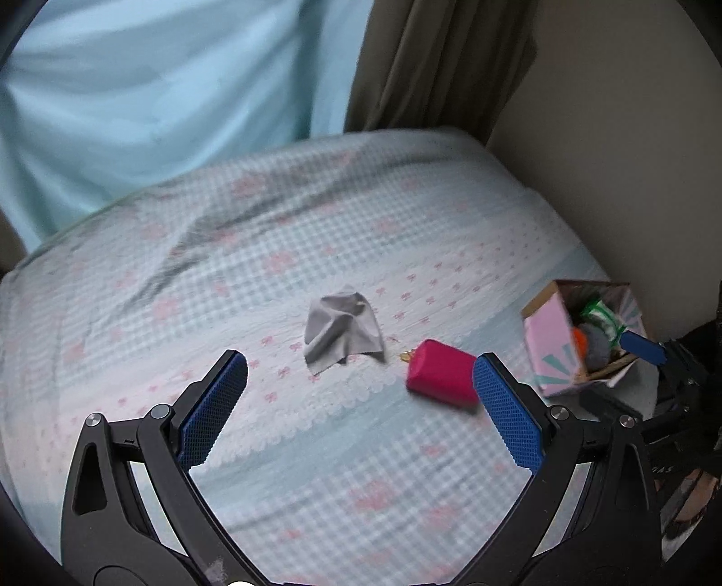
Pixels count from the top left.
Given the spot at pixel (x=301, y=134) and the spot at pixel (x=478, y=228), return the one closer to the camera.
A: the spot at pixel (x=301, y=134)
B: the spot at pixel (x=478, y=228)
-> B: the spot at pixel (x=478, y=228)
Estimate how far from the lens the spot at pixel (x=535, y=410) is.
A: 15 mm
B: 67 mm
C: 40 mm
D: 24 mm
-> B: 67 mm
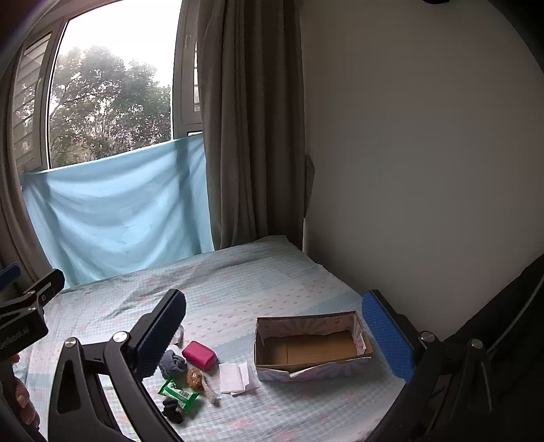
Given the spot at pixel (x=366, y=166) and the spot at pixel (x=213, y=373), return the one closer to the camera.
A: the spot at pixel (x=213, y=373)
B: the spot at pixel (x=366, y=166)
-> A: the spot at pixel (x=213, y=373)
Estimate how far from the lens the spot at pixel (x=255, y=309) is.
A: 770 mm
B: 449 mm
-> A: 770 mm
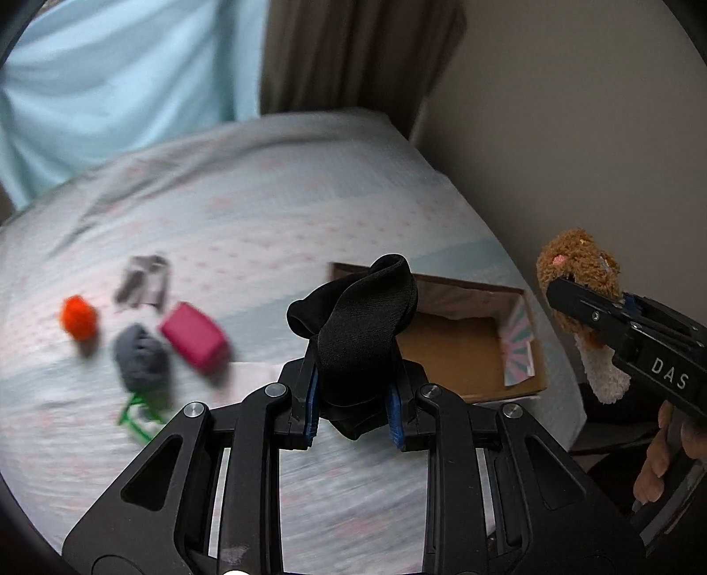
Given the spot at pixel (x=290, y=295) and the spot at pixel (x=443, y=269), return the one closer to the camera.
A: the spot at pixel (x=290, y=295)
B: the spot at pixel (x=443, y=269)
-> A: the spot at pixel (x=290, y=295)
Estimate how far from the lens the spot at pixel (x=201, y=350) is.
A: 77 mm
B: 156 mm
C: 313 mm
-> C: 313 mm
